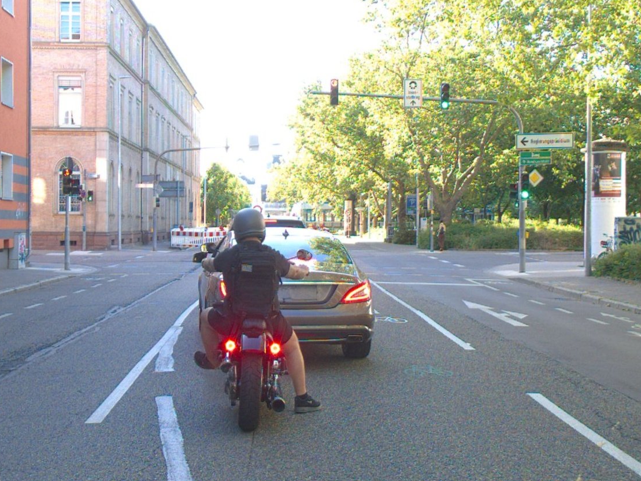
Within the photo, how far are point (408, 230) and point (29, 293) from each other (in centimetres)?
5230

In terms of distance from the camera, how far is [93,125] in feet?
157

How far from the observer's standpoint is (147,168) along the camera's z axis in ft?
198

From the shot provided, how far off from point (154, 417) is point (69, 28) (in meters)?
43.7

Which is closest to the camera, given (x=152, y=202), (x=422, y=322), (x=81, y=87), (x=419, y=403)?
(x=419, y=403)

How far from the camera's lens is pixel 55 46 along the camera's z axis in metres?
47.5

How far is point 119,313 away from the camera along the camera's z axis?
1616 cm

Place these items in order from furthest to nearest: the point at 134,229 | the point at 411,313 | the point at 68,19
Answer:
the point at 134,229, the point at 68,19, the point at 411,313

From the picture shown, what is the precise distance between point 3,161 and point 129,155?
26.9 m

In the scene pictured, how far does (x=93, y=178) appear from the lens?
157 ft

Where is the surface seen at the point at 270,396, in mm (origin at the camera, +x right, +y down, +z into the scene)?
(-402, 1179, 7424)

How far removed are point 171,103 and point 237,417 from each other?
227 feet

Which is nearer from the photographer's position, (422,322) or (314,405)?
(314,405)

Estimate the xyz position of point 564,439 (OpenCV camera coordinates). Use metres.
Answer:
(1.79, 1.39, 6.92)

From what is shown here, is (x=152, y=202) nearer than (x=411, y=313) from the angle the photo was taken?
No

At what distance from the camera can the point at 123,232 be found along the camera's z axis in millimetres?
52592

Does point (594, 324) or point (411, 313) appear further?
point (411, 313)

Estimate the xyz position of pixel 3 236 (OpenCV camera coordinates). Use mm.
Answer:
(-9592, -127, 27983)

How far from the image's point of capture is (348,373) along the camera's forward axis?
376 inches

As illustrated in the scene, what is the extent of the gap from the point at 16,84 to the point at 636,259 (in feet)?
62.8

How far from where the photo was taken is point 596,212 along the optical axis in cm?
3254

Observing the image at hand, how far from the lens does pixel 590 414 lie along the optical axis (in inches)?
305

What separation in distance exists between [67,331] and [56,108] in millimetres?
36414
